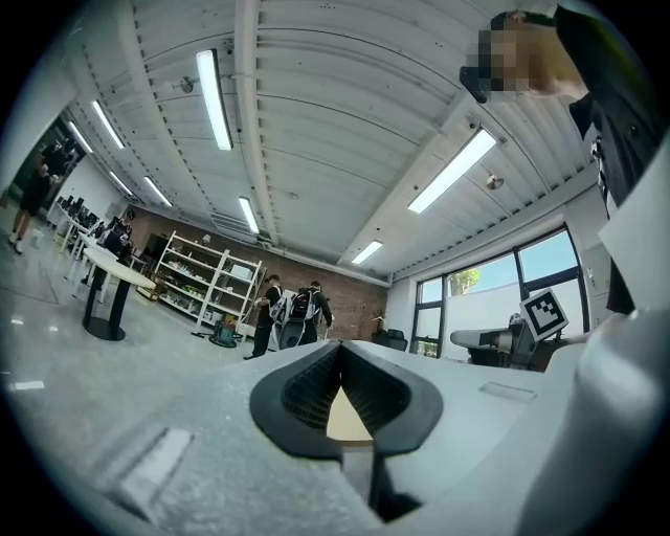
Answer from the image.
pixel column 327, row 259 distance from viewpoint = 14.9 ft
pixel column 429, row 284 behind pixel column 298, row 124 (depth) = 7.2 ft
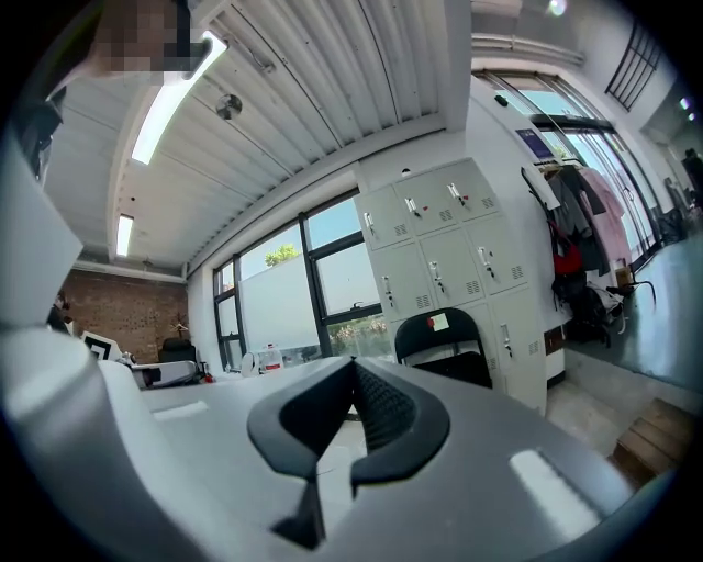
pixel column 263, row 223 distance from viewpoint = 7.0 ft
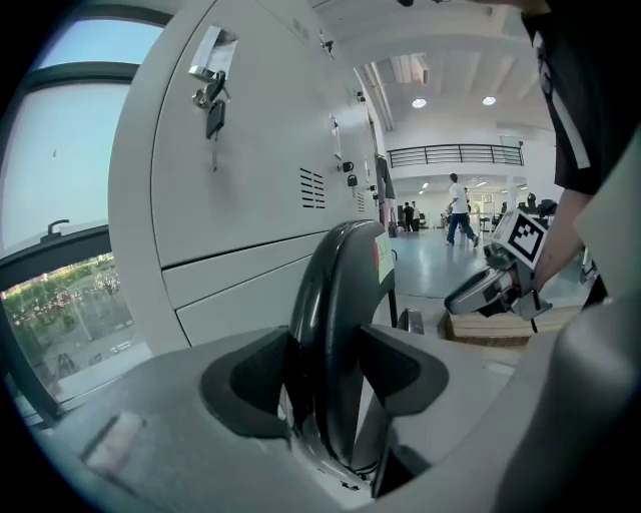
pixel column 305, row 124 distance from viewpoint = 0.7 ft
